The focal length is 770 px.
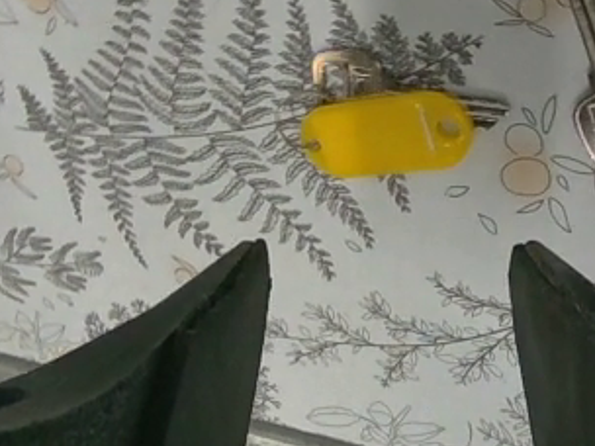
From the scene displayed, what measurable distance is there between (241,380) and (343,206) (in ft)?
0.327

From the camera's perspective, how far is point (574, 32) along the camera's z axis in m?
0.166

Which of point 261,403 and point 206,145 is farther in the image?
point 261,403

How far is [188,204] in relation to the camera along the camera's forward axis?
24.8 centimetres

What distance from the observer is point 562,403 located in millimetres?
105

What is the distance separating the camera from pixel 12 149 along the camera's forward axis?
0.901ft

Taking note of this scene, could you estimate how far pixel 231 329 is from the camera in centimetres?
11.9

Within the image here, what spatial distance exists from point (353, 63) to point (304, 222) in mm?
54

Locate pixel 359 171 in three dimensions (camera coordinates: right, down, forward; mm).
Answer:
(17, -14, 206)

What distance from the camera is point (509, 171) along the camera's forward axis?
0.190 metres

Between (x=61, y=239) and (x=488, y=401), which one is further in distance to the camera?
(x=61, y=239)

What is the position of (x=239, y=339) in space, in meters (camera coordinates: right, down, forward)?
(-0.009, 0.018, 0.125)

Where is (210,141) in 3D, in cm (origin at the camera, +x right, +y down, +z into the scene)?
(-2.5, -2.4, 23.2)

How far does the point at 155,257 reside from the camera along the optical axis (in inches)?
10.52

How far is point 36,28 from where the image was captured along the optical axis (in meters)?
0.243

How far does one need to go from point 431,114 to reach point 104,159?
117 mm

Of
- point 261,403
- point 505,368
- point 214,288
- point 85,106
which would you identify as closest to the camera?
point 214,288

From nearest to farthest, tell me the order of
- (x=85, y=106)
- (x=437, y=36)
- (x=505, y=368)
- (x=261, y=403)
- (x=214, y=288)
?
(x=214, y=288) → (x=437, y=36) → (x=505, y=368) → (x=85, y=106) → (x=261, y=403)

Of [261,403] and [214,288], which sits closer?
[214,288]

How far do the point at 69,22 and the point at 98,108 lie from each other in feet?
0.090

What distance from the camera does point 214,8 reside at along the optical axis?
20.9 cm

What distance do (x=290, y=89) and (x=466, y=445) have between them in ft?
0.407
